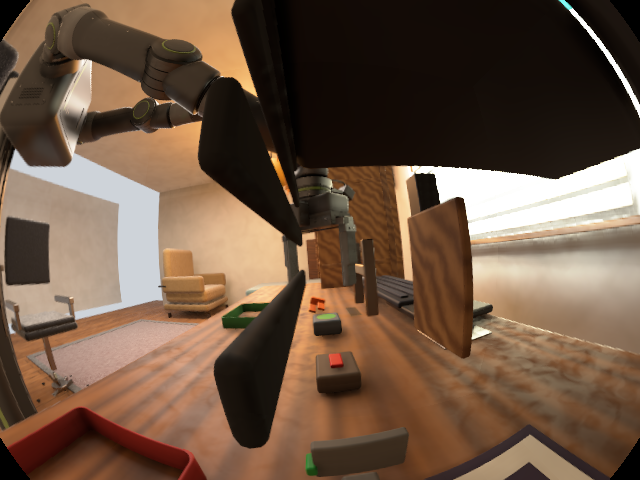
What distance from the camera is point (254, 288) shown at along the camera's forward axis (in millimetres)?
3339

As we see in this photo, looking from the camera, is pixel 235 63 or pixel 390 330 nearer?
pixel 390 330

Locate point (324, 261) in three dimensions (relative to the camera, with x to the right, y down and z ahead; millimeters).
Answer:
(19, 91, 960)

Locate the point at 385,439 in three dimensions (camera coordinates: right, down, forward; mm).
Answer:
(32, 98, 77)

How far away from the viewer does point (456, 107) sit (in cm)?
11.0

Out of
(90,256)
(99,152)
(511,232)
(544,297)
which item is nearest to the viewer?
(544,297)

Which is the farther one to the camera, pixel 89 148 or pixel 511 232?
pixel 89 148

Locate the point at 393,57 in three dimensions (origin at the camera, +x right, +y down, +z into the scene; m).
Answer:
(0.033, -0.083, 0.076)

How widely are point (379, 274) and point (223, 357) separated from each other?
99.0 centimetres

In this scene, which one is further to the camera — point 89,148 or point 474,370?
point 89,148

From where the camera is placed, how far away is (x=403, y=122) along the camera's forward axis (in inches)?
5.27

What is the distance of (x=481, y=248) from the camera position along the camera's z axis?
136.8 cm

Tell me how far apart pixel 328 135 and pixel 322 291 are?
2.573 feet

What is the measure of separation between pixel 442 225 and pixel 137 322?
4.183m

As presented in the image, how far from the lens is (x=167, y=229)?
173.72 inches

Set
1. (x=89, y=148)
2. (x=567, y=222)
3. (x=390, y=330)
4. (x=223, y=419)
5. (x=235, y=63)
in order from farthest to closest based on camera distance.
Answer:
1. (x=89, y=148)
2. (x=235, y=63)
3. (x=567, y=222)
4. (x=390, y=330)
5. (x=223, y=419)

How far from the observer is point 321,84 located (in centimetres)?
9.6

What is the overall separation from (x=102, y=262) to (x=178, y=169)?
132.62 inches

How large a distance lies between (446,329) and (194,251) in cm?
509.8

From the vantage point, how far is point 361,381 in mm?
208

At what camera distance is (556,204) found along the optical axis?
643 mm

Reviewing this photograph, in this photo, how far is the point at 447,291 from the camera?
167mm

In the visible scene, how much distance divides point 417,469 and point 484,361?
16.5 centimetres
